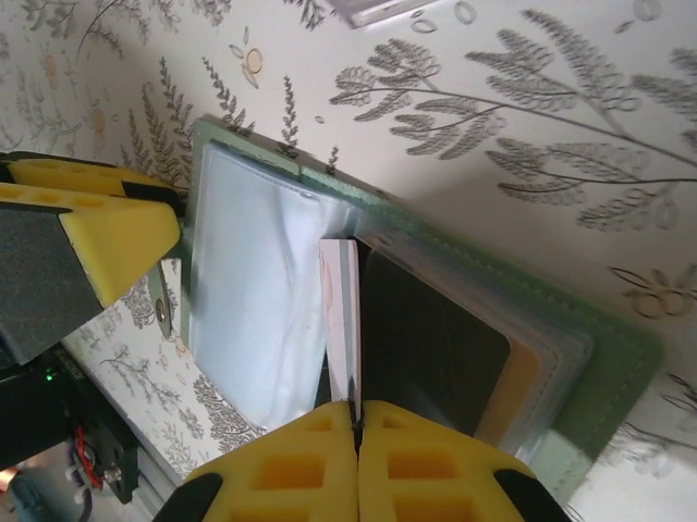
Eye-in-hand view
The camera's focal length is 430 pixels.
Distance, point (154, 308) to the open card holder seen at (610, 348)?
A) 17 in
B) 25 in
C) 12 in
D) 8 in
D
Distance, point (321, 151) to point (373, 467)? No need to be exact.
4 in
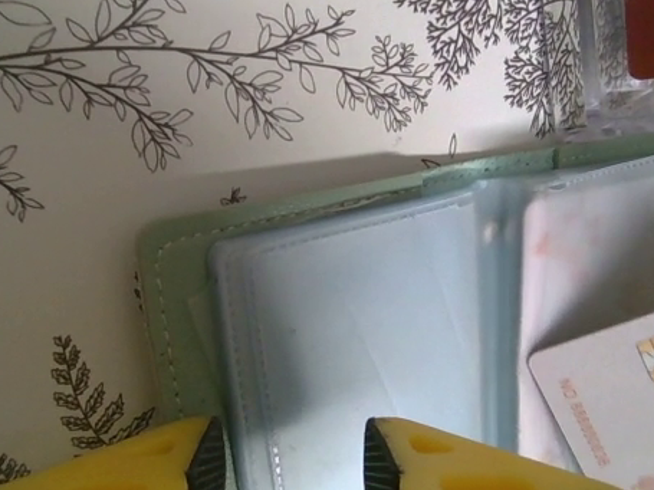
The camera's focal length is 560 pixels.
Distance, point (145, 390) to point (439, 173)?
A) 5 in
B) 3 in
B
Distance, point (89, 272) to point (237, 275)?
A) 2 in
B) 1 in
B
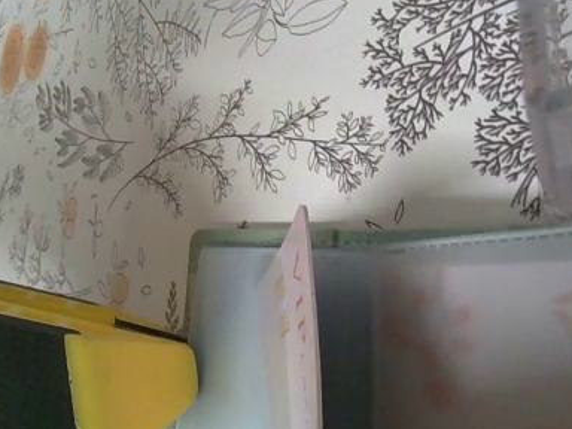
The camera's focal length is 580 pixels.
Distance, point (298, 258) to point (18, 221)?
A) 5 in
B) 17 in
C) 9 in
C
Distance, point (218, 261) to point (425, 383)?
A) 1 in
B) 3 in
B
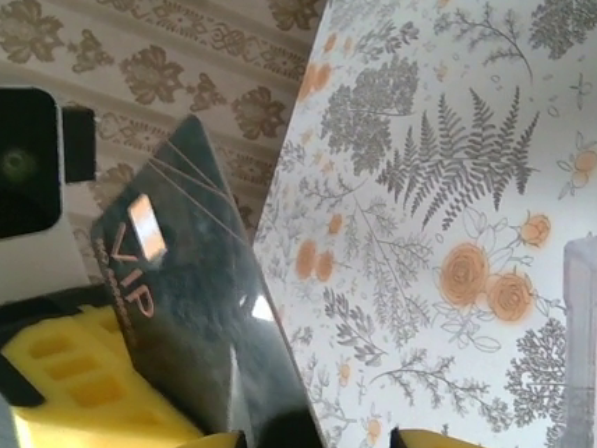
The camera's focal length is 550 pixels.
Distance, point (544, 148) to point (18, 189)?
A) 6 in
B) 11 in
B
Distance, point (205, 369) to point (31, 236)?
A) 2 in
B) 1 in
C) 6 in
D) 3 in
D
